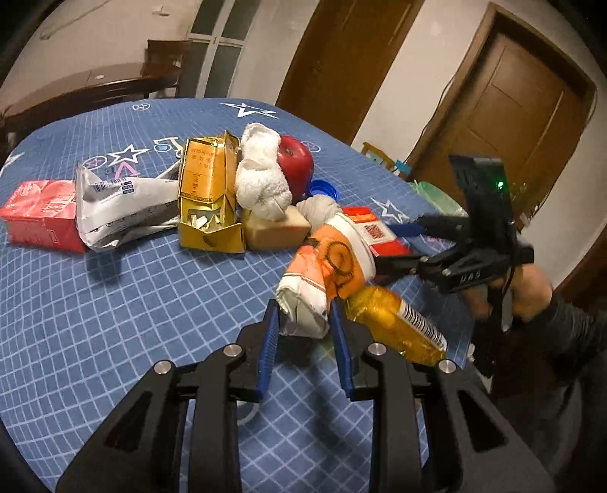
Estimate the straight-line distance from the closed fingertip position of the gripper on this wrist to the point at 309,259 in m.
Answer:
0.032

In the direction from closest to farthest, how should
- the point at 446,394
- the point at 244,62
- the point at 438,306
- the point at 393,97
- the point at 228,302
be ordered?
1. the point at 446,394
2. the point at 228,302
3. the point at 438,306
4. the point at 393,97
5. the point at 244,62

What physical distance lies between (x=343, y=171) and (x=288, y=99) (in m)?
2.130

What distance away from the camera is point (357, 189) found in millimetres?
381

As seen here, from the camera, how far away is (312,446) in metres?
0.109

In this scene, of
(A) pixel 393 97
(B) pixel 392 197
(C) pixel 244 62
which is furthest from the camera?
(C) pixel 244 62

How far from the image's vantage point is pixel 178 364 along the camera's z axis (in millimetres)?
118

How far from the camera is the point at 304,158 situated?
0.229 m

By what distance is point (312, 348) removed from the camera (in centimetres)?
16.1

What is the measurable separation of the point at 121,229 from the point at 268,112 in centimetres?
54.7

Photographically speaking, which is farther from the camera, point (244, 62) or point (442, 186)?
point (244, 62)

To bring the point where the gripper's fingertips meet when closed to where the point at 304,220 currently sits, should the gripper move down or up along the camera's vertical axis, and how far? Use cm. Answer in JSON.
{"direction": "up", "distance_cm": 6.4}

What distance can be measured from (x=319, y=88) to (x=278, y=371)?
242.4cm

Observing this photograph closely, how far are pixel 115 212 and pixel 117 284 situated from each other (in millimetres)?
54

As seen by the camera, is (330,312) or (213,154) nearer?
(330,312)

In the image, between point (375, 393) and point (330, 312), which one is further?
point (330, 312)

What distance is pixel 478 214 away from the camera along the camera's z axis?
0.559 feet

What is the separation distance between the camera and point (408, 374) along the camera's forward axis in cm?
6.3

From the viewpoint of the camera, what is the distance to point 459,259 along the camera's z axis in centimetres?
16.6

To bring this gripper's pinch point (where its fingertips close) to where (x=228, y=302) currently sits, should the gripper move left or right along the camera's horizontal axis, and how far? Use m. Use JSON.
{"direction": "left", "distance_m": 0.056}

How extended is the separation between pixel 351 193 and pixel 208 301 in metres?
0.281

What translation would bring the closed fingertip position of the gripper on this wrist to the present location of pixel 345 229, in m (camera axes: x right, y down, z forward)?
(0.028, -0.051, 0.031)

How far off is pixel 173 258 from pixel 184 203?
4.6cm

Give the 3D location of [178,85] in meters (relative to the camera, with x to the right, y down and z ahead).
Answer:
(-1.219, -1.596, 1.569)

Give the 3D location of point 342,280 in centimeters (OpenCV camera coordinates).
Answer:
(2.4, 1.8, 15.1)

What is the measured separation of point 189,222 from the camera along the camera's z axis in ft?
0.557

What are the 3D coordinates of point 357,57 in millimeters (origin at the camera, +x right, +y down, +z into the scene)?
(457, -1719, 1504)
